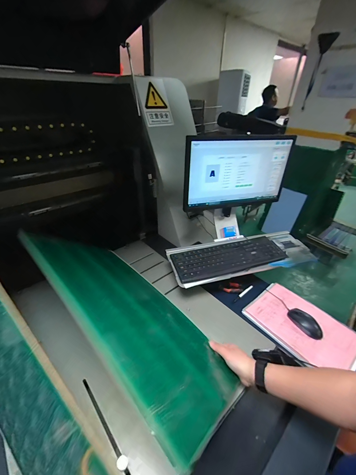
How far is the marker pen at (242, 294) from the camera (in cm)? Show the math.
Edges: (234, 301), (252, 285)
Physical span across the line of sight ≈ 9.5 cm
Span in the image = √((252 - 234)² + (301 - 285)²) = 24 px
Focal length ≈ 210 px
Depth = focal length × physical span / span in the image = 210 × 9.5 / 24 = 83.1 cm
